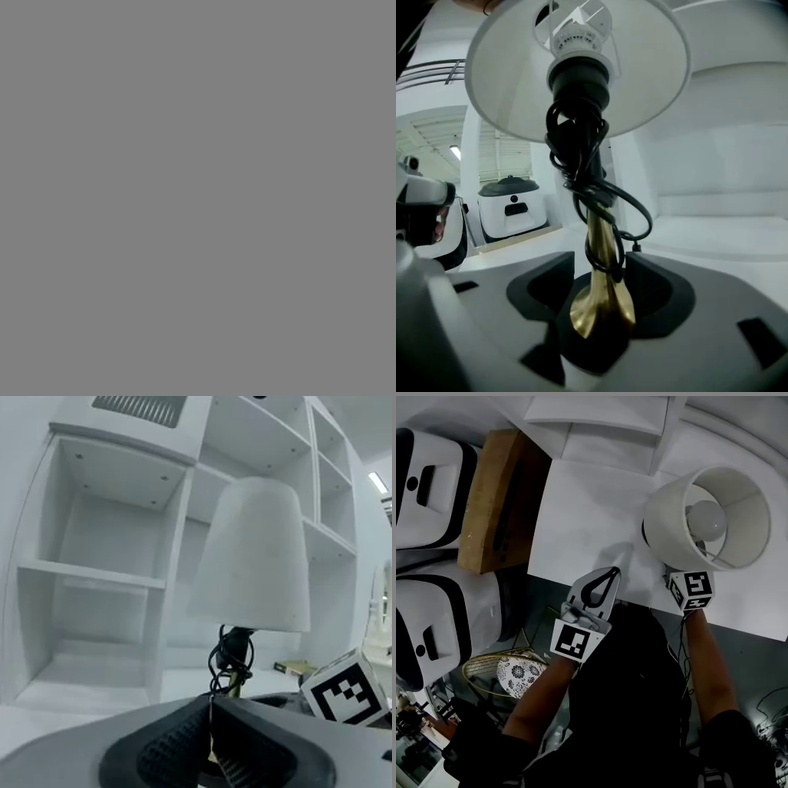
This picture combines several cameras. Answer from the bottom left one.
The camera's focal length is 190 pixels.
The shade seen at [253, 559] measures 4 inches across.
